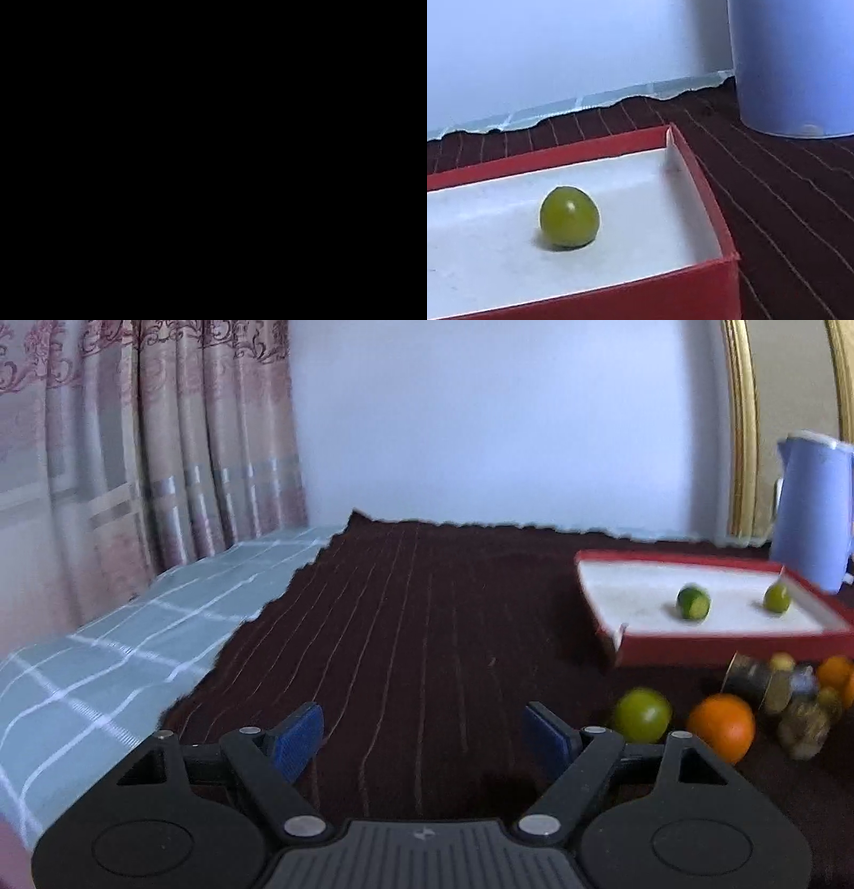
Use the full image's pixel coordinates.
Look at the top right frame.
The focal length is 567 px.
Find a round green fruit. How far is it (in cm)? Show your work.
Pixel: (570, 219)
Edges: (570, 186), (570, 250)
Size in pixels = 250 - 186 = 64 px
True size ≈ 3.6 cm
Depth = focal length × true size / size in pixels = 567 × 3.6 / 64 = 31.9 cm
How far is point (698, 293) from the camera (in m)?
0.223
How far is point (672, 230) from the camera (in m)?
0.323
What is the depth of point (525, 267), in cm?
32.1
